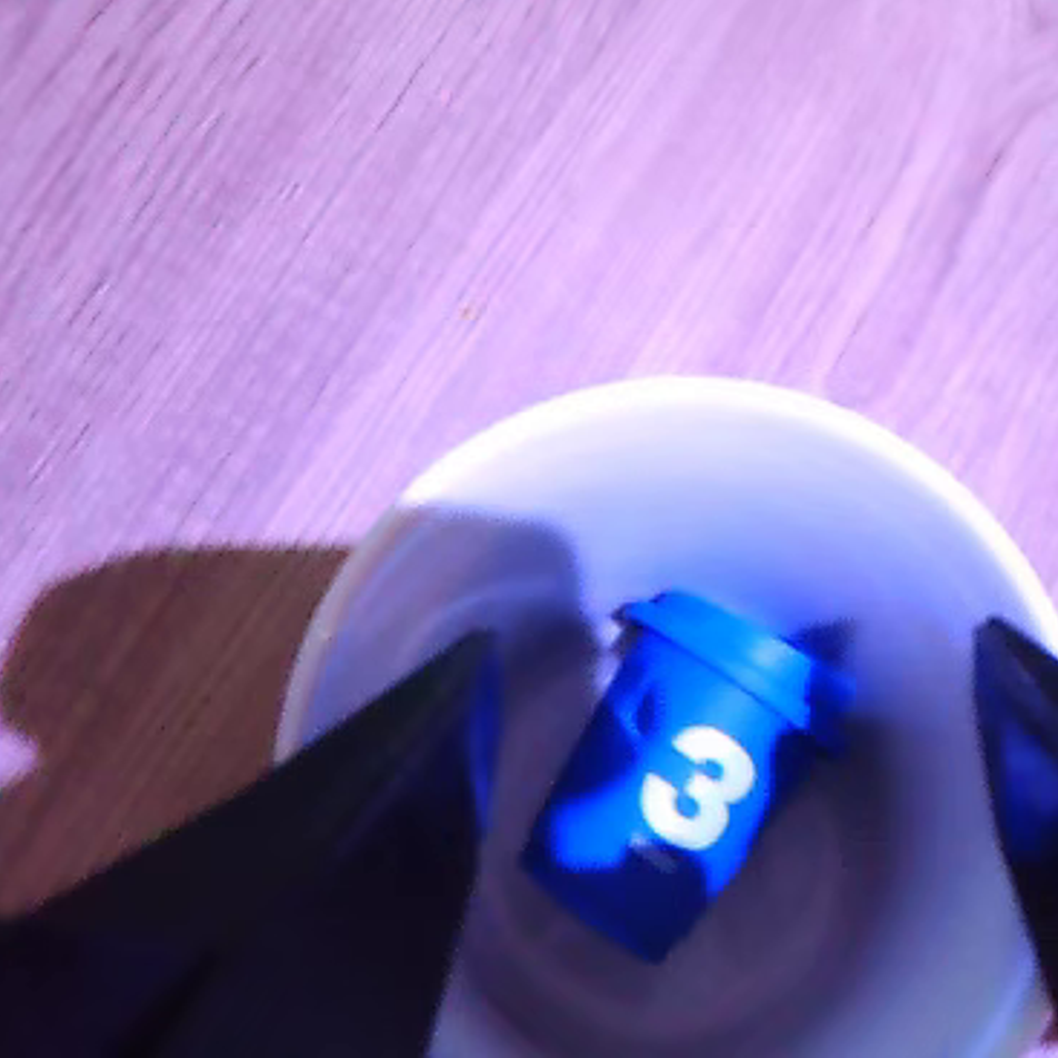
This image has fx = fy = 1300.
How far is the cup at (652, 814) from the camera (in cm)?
16.7
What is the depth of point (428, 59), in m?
0.261
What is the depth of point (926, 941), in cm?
15.2
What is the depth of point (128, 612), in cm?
21.0
